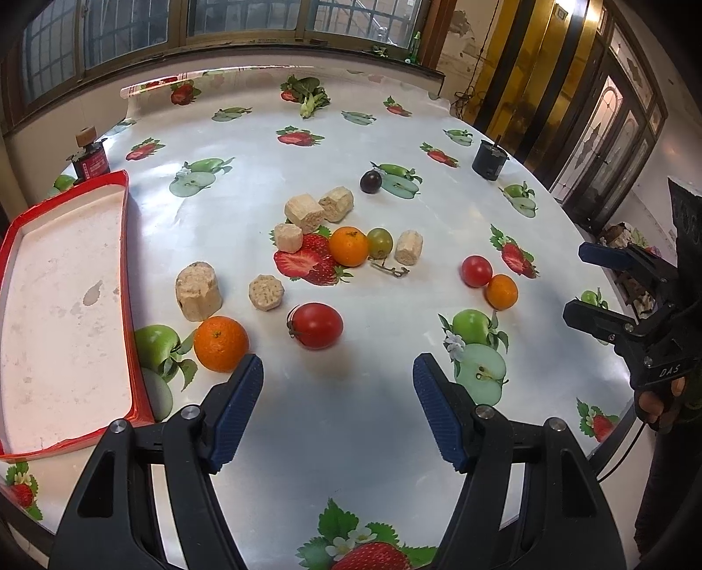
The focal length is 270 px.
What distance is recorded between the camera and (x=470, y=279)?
0.790 feet

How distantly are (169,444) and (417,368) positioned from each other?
0.326 feet

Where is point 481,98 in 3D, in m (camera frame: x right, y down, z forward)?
(0.820, -1.081, 1.097)

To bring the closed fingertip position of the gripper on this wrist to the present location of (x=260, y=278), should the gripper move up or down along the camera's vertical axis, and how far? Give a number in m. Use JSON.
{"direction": "up", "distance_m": 0.041}

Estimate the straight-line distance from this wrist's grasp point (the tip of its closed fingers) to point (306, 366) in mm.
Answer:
54

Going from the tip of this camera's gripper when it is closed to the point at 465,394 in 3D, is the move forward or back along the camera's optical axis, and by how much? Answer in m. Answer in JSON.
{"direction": "back", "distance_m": 0.048}

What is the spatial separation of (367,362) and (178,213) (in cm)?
23.7

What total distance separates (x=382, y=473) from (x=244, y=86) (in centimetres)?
71.0

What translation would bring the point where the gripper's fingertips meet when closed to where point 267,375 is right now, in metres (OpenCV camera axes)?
(-0.046, 0.023, 0.038)

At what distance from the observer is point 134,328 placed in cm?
16.4

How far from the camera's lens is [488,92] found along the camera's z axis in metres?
1.029

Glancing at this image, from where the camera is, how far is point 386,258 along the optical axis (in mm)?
248

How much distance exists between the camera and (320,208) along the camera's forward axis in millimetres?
237

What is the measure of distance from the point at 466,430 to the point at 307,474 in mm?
113

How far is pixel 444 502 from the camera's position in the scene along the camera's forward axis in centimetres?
12.9

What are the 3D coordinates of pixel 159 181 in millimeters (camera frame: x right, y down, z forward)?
(-229, -136, 272)

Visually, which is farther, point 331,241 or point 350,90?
point 350,90

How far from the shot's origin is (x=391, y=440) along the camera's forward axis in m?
0.155

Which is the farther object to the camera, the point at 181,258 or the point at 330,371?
the point at 181,258

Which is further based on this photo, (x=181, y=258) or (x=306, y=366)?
(x=181, y=258)

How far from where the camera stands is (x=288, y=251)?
0.759 ft

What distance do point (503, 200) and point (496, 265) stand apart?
0.199 meters

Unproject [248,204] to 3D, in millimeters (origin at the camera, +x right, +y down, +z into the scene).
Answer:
(-94, -88, 265)

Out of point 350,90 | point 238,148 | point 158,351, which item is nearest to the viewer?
point 158,351

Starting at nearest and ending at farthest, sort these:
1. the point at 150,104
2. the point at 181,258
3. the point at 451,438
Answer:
1. the point at 451,438
2. the point at 181,258
3. the point at 150,104

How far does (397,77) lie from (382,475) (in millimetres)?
1550

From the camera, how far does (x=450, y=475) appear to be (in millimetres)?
141
